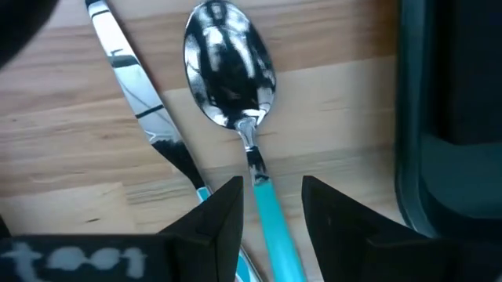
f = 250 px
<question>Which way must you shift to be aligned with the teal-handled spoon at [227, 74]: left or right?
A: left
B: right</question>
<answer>A</answer>
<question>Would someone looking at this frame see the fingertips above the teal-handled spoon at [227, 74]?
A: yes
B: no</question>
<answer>B</answer>
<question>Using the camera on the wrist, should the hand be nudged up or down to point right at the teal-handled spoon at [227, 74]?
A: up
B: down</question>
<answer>A</answer>
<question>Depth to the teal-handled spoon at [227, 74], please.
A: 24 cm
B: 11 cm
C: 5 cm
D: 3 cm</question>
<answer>B</answer>
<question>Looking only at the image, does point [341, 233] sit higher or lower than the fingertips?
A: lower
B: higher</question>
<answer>A</answer>
